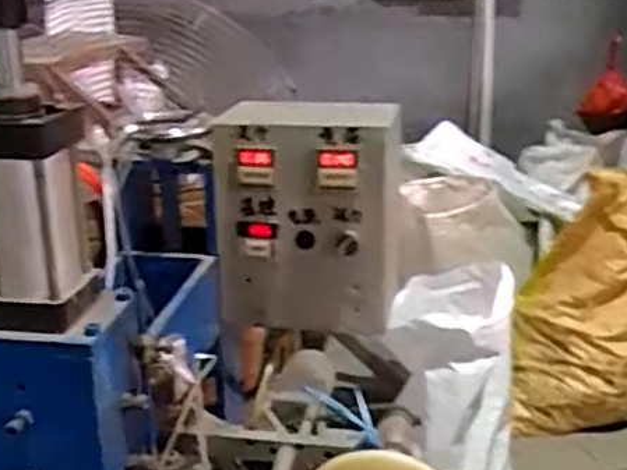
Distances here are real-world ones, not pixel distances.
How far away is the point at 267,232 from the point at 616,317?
2.034 meters

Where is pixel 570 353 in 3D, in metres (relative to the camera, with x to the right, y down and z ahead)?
(0.854, 0.394, 2.771)

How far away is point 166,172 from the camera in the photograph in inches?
38.45

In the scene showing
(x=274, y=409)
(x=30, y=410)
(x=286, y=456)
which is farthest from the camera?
(x=274, y=409)

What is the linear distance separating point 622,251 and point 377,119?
1862 millimetres

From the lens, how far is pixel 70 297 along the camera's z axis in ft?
2.125

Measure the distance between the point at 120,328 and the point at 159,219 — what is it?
0.406 m

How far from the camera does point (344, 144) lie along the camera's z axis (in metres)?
0.879

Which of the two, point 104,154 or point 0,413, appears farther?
point 104,154

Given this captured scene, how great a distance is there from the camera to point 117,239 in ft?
3.140

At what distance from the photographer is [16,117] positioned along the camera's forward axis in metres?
0.592

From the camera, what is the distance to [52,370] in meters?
0.637

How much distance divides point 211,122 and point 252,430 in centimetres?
34.5

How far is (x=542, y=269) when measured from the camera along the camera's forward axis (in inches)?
107.85

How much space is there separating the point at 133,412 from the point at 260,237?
0.294 metres

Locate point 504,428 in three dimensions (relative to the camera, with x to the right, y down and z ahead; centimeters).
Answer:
(49.5, 50.2, 215.9)

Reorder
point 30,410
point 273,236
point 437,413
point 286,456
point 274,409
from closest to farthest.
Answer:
point 30,410, point 286,456, point 274,409, point 273,236, point 437,413

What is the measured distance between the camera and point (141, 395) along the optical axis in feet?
2.300

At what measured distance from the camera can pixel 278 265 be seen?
950mm

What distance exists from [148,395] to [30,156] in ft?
0.755

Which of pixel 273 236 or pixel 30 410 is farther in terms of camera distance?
pixel 273 236

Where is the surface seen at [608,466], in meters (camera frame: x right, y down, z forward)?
(0.934, 0.735, 2.650)

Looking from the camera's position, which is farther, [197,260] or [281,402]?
[197,260]
